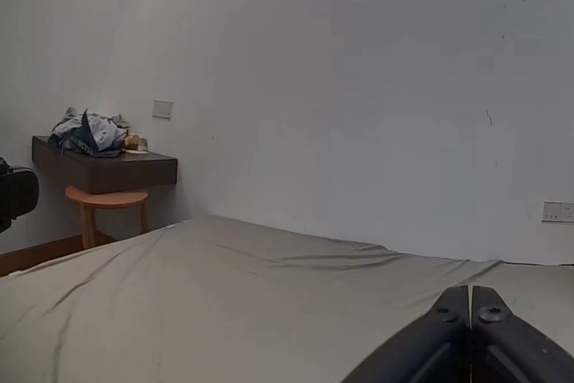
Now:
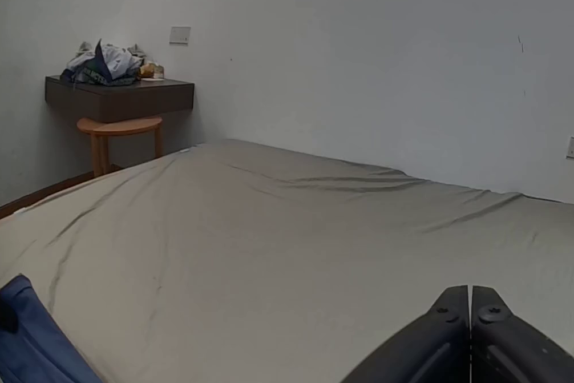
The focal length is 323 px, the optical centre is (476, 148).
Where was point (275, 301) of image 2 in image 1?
[271, 378]
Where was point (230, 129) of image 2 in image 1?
[214, 205]
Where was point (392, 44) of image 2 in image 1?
[367, 124]
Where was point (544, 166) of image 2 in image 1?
[520, 232]
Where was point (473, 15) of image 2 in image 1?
[442, 92]
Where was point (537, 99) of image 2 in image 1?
[508, 168]
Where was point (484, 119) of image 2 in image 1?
[458, 191]
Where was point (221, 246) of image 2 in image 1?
[214, 325]
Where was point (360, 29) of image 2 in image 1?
[335, 110]
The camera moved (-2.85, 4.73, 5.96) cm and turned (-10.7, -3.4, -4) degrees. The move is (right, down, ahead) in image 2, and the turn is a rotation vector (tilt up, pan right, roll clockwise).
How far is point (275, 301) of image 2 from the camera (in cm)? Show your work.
Same point in image 1: (271, 378)
Lens distortion: too large to triangulate
Estimated depth ≈ 47.9 cm
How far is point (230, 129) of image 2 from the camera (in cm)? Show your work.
Same point in image 1: (214, 205)
Lens distortion: too large to triangulate
Estimated depth ≈ 132.1 cm
